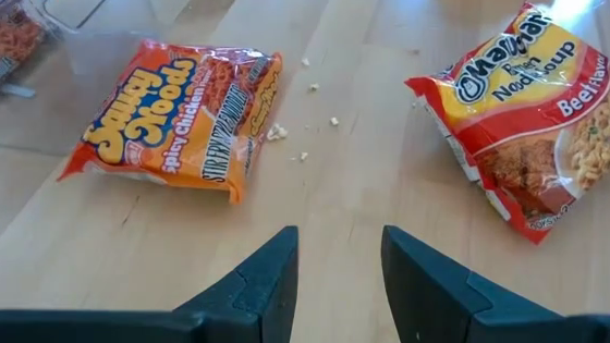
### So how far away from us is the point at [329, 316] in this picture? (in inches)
Approximately 7.2 in.

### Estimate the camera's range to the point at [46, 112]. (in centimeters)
Estimated at 28.5 cm.

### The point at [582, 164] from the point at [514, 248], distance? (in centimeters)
The distance is about 5.6 cm.

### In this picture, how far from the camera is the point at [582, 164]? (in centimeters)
Maybe 18.4 cm.

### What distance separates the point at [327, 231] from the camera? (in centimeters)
Looks like 21.0 cm.

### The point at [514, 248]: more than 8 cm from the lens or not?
Yep.

